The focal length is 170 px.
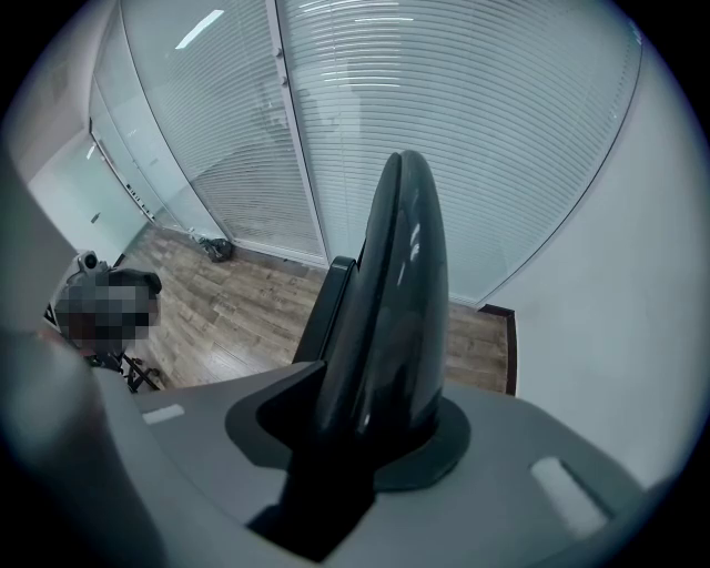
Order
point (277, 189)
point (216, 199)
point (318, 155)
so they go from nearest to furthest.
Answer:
point (318, 155)
point (277, 189)
point (216, 199)

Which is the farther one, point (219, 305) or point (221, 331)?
point (219, 305)

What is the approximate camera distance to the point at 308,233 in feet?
3.340

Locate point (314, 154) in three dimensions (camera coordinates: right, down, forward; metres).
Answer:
(-0.159, -0.522, 0.575)

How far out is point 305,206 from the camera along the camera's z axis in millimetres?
840

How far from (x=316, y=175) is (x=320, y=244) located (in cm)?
43.6

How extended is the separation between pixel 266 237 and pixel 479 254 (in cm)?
141.7

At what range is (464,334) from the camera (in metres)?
0.929

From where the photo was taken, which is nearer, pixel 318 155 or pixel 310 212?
pixel 318 155

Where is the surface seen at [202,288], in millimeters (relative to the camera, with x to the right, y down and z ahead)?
(-1386, 55, 1230)

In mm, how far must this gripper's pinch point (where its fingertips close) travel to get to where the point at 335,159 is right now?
717

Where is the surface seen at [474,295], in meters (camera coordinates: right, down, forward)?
(0.772, 0.081, 0.937)

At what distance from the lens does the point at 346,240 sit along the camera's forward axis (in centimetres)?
94.6

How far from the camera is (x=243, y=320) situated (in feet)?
3.491

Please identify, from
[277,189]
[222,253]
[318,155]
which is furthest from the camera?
[222,253]

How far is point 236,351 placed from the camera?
960 millimetres

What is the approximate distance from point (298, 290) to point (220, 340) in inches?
27.89

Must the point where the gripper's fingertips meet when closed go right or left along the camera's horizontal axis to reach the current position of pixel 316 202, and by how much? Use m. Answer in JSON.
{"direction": "left", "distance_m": 0.177}

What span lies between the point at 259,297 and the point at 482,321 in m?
1.584

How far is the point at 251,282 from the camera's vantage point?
1.218 meters

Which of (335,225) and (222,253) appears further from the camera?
(222,253)

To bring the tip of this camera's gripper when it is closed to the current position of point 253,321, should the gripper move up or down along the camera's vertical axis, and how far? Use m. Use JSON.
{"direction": "down", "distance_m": 0.214}

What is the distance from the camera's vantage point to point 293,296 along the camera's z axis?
1.129 metres

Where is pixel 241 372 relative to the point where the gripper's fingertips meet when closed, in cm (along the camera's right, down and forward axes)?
(-72.6, 53.0, 79.1)

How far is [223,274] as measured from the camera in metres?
1.286

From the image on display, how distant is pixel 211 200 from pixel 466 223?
66.30 inches

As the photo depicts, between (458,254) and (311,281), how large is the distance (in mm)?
947
